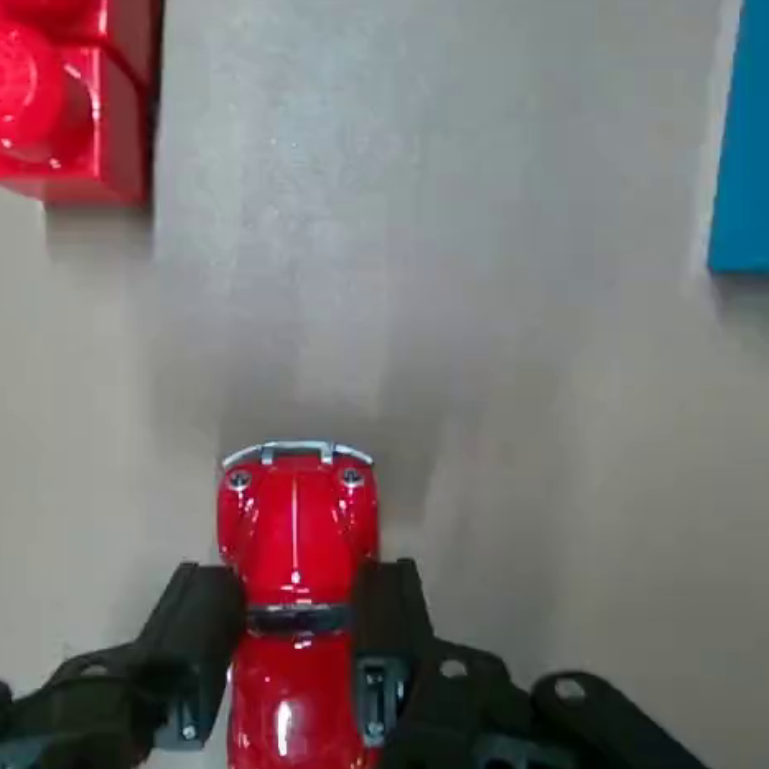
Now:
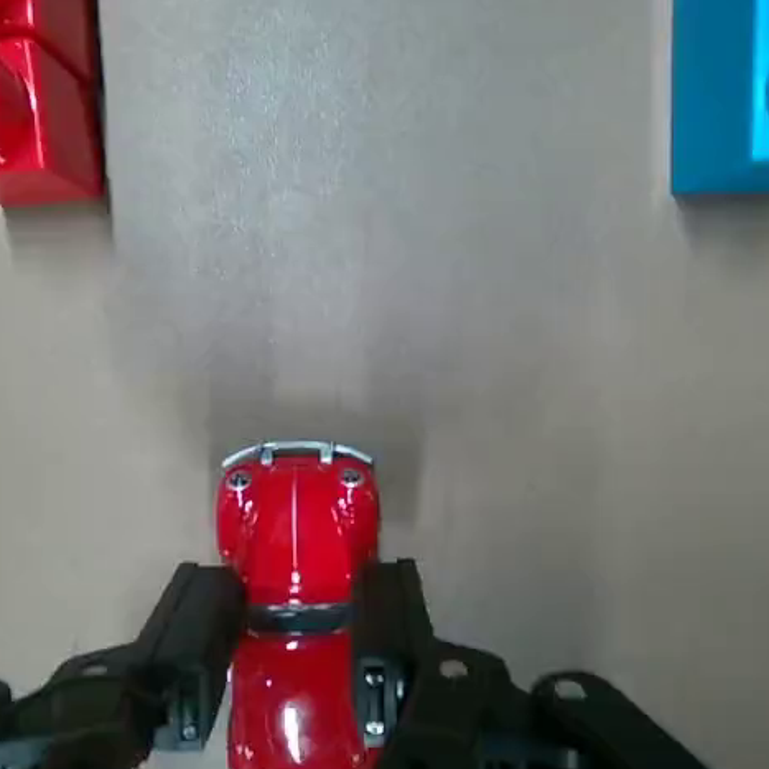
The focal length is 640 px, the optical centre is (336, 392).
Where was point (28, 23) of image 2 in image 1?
[100, 32]
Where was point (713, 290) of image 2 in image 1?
[735, 365]
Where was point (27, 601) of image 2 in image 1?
[24, 594]
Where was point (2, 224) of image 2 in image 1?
[42, 222]
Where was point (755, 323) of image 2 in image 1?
out of view
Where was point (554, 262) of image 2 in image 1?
[583, 320]
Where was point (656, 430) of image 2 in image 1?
[662, 495]
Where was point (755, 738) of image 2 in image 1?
out of view
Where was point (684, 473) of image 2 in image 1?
[685, 540]
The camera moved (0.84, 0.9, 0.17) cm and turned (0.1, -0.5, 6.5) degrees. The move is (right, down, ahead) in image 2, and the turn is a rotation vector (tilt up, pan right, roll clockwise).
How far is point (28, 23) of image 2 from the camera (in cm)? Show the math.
Same point in image 1: (100, 32)
Lens distortion: small
With the camera's turn undone = (100, 32) rotated by (-0.1, 0.5, -6.5) degrees = (68, 63)
Disparity in x = 68 − 28 = 40 px
Pixels from centre = 68 − 336 = -268 px
Depth = (focal length × move right − pixels from centre × move ahead) / disparity = (640 × 0.84 − (-268) × 0.17) / 40 = (537.6 − (-45.56)) / 40 = 583.16 / 40 = 14.6 cm
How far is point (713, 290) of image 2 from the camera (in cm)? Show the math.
Same point in image 1: (735, 365)
Lens distortion: small
With the camera's turn undone = (735, 365) rotated by (-0.1, 0.5, -6.5) degrees = (737, 320)
Disparity in y = 320 − 290 = 30 px
Pixels from centre = 320 − 392 = -72 px
Depth = (focal length × move down − pixels from centre × move ahead) / disparity = (640 × 0.9 − (-72) × 0.17) / 30 = (576 − (-12.24)) / 30 = 588.24 / 30 = 19.6 cm
